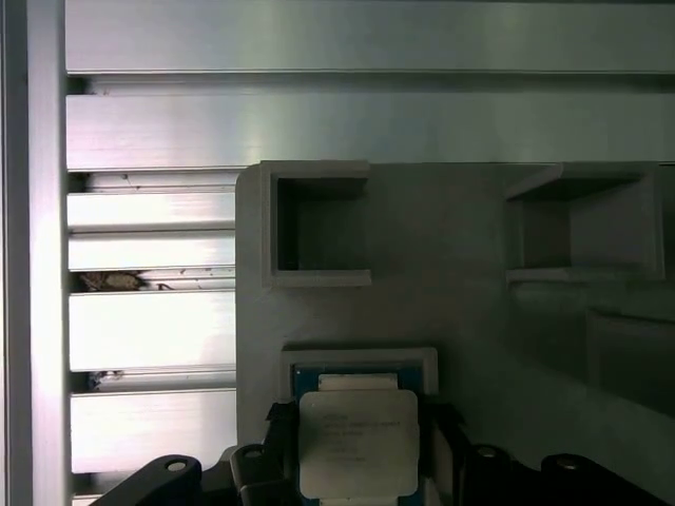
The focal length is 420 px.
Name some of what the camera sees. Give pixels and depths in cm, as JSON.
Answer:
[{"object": "cpu", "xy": [359, 443], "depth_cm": 14.3}, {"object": "shallow grey square nest", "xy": [359, 356], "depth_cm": 15.3}]

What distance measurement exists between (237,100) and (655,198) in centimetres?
15.3

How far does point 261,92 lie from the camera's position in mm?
171

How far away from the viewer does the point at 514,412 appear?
0.17 meters

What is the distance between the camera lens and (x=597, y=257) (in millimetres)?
153

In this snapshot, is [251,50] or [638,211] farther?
[251,50]

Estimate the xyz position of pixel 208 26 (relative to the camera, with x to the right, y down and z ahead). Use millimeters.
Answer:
(-53, -95, 169)

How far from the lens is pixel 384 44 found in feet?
0.57

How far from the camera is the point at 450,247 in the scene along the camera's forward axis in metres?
0.17

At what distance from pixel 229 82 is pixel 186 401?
0.426ft

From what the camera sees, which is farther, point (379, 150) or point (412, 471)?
point (379, 150)

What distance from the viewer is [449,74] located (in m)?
0.17

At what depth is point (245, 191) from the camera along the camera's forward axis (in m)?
0.16

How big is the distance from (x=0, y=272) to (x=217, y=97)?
0.11 metres

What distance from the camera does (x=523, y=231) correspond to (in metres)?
0.17

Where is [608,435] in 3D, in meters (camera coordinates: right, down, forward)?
(0.111, 0.073, 0.169)

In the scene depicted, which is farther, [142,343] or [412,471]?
[142,343]

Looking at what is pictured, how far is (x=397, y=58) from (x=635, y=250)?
0.378 ft
